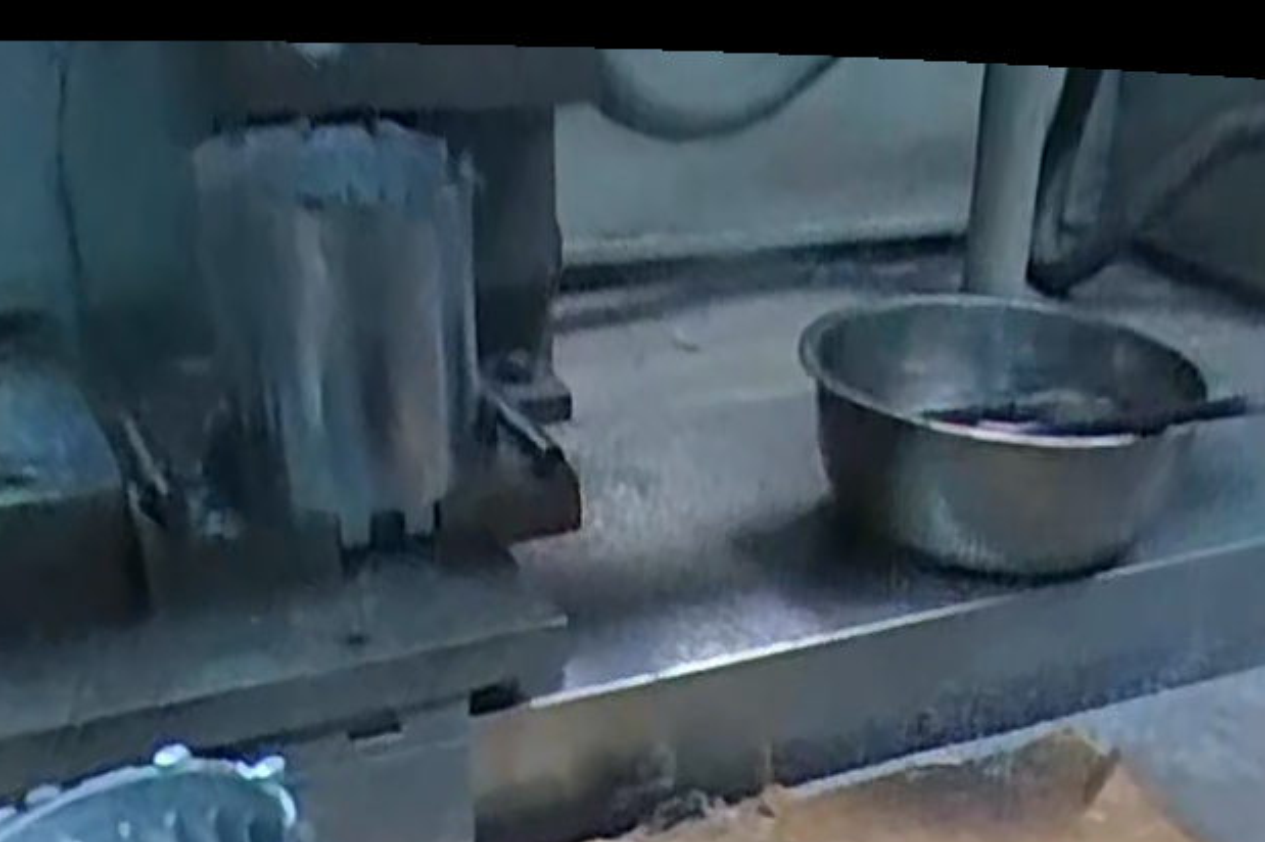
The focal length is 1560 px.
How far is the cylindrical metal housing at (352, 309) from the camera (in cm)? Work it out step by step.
Edges: (336, 123), (349, 549)
Actual size: about 15.6 cm
Size in pixels = sqrt((349 - 336)^2 + (549 - 123)^2) = 426 px
Distance from the camera = focal length * actual size / size in pixels = 1560 * 15.6 / 426 = 57.1 cm
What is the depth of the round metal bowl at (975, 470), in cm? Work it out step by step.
Edges: (815, 398), (1209, 398)
Actual size: about 18.7 cm
Size in pixels = 1209 - 815 = 394 px
Distance from the camera = focal length * actual size / size in pixels = 1560 * 18.7 / 394 = 74.0 cm
